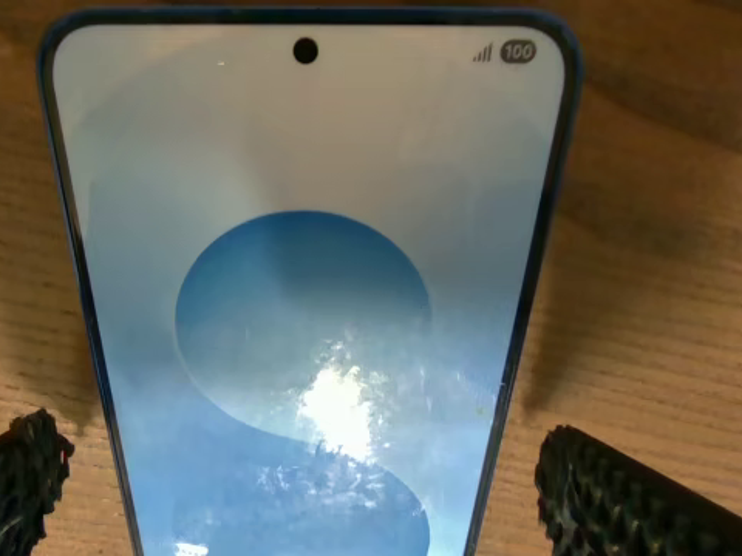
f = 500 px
**How far does the camera sit from the phone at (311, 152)?**
2.9in

**How far must the arm move sideways so the gripper is aligned with the phone?**
right: 0.1in

**How far do you have to raise or lower the gripper, in its own frame, to point straight at the phone?**
up: 2.2in

